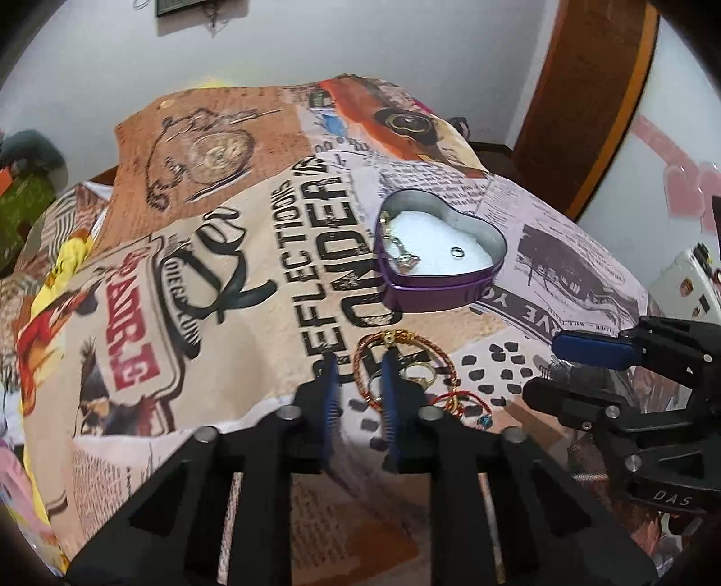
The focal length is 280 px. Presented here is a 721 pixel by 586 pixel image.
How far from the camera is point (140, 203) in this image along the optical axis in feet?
1.11

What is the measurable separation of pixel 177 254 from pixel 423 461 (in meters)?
0.23

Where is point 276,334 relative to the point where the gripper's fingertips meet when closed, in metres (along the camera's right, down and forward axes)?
(-0.047, -0.010, 0.017)

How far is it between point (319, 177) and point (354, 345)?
17.1 centimetres

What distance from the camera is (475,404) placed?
0.13 meters

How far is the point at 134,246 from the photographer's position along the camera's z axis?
28.8 centimetres

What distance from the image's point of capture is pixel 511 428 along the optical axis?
6.6cm

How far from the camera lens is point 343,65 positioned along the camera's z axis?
102.1cm

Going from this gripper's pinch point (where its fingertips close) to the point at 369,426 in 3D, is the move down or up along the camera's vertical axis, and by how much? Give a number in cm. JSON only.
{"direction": "down", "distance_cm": 3.1}

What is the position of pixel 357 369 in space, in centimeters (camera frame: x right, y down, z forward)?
(-0.2, 4.2, 14.3)

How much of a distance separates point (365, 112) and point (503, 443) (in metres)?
0.67

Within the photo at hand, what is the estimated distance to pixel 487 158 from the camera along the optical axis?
1.73m

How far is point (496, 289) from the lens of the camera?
0.20 m

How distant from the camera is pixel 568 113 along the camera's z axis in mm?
1137

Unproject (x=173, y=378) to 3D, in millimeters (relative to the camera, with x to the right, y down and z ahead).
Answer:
(-123, 58, 144)

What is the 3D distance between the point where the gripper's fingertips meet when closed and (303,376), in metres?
0.03

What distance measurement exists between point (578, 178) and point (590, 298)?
176.9 centimetres

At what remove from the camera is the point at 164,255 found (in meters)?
0.19

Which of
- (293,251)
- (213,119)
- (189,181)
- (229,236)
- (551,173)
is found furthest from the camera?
(551,173)

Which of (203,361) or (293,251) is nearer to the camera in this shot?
(203,361)

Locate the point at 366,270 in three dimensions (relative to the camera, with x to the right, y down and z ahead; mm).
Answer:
(3, -14, 199)

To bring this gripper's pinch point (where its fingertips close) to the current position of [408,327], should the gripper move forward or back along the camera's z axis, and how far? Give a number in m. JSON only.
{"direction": "forward", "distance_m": 0.041}

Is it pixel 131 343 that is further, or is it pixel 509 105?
pixel 509 105

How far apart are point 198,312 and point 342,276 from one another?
4.37 inches

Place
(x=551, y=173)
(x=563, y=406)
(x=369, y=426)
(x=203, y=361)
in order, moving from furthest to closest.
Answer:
(x=551, y=173), (x=203, y=361), (x=369, y=426), (x=563, y=406)

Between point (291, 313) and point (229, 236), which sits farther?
point (229, 236)

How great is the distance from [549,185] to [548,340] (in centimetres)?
197.2
